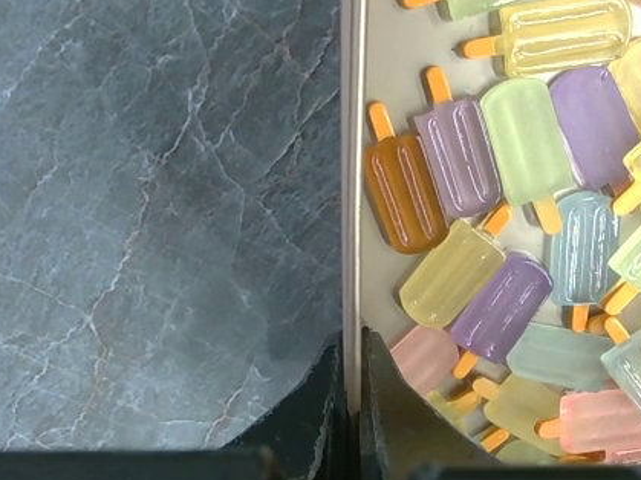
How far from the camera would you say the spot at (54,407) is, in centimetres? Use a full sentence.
In this image, the depth of the spot at (54,407) is roughly 16.6 centimetres.
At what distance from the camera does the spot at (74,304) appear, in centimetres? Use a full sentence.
The camera is separated from the spot at (74,304) by 15.7 centimetres.
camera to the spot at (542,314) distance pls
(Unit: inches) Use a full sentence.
The z-distance from the camera to the spot at (542,314) is 5.7 inches.
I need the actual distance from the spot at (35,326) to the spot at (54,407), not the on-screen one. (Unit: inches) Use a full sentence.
Measured in 3D, the distance from the spot at (35,326) to the spot at (54,407) is 1.0 inches.
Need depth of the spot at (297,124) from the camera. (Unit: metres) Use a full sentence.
The distance from the camera to the spot at (297,124) is 0.141 metres.
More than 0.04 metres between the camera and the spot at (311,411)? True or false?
True.
